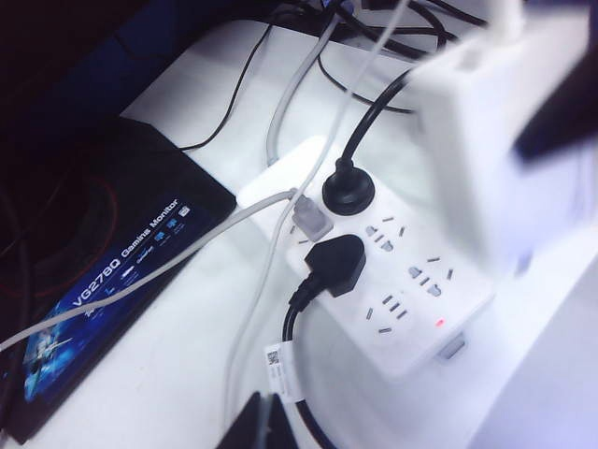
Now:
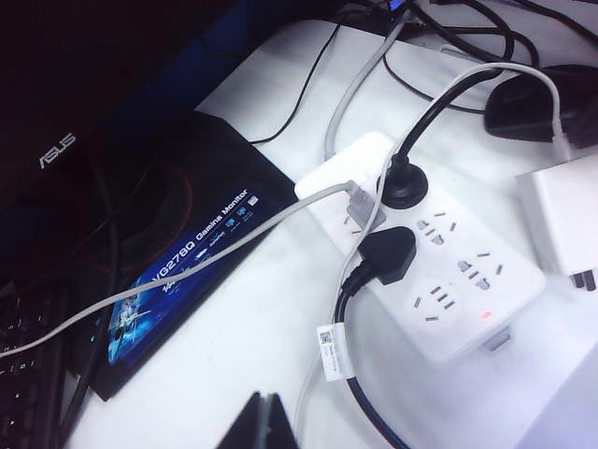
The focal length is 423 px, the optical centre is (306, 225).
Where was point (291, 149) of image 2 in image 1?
[224, 155]
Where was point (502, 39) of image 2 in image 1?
[435, 39]
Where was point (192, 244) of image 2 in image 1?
[116, 262]
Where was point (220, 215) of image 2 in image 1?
[147, 229]
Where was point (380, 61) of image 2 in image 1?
[315, 62]
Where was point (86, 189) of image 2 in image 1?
out of view
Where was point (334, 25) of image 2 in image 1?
[266, 25]
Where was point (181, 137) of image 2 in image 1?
[102, 144]
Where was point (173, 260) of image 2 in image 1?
[96, 281]
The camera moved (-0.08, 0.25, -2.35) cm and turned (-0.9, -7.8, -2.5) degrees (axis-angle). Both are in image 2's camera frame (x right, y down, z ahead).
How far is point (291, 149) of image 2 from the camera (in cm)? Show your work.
Same point in image 1: (224, 155)
Lens distortion: small
With the camera's turn undone = (224, 155) rotated by (0.9, 7.8, 2.5) degrees = (286, 147)
Shift in x = 286 - 291 = -5 px, too small to triangulate
Estimated depth ≈ 41.6 cm
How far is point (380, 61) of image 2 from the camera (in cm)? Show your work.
Same point in image 1: (315, 62)
Lens distortion: small
With the camera's turn undone = (315, 62) rotated by (0.9, 7.8, 2.5) degrees = (381, 54)
Shift in y = 54 - 61 = -7 px, too small to triangulate
Estimated depth ≈ 44.5 cm
